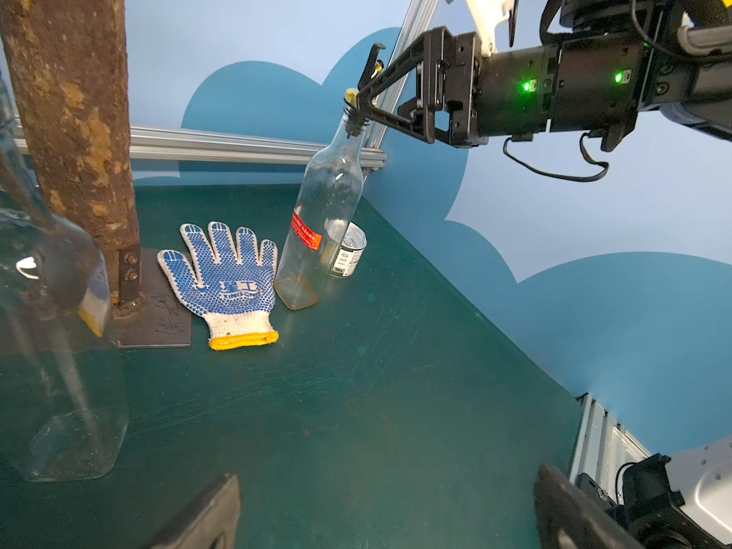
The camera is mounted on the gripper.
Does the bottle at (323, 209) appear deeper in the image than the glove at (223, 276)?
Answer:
No
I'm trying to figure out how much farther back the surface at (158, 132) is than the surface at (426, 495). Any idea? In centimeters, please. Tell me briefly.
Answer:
12.1 cm behind.
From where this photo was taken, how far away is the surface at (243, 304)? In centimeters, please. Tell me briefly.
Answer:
Depth: 38.7 cm.
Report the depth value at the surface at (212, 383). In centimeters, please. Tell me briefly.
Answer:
Close to 31.9 cm.
